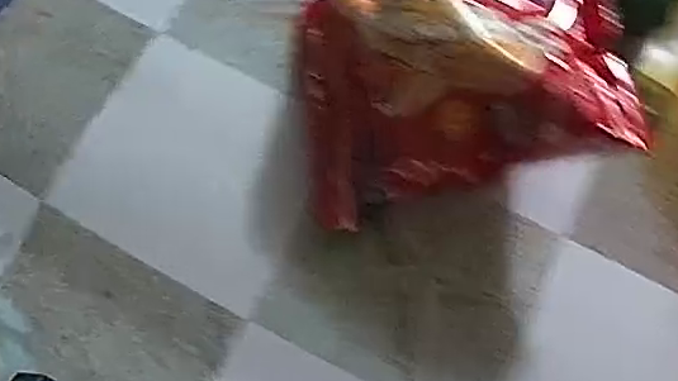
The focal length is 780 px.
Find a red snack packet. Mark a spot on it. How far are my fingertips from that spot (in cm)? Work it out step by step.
Where the fingertips would meet: pixel (397, 361), depth ≈ 13.1 cm
Red snack packet: pixel (454, 74), depth ≈ 19.6 cm
Forward = object depth − fingertip depth = 19.6 − 13.1 = 6.5 cm
Right of the fingertips ≈ 1.4 cm
Down from the fingertips ≈ -5.6 cm
Straight-line distance = √(forward² + right² + down²) = √(6.5² + 1.4² + (-5.6)²) = 8.7 cm
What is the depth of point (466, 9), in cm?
19.6
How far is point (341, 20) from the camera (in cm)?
21.3
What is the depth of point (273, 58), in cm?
23.0
